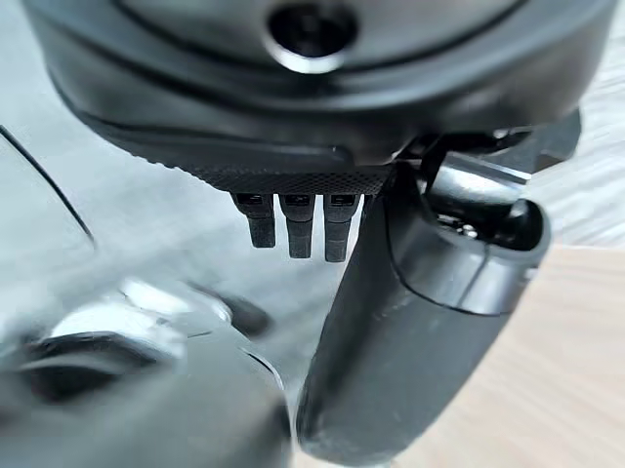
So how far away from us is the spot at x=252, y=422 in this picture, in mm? 172 mm
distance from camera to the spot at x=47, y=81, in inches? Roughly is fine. 20 in
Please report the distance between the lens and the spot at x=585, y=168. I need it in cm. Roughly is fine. 82 cm
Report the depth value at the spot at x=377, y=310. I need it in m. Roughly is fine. 0.06 m
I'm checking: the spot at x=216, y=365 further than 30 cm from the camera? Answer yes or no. No
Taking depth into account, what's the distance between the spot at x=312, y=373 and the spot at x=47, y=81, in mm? 698 mm
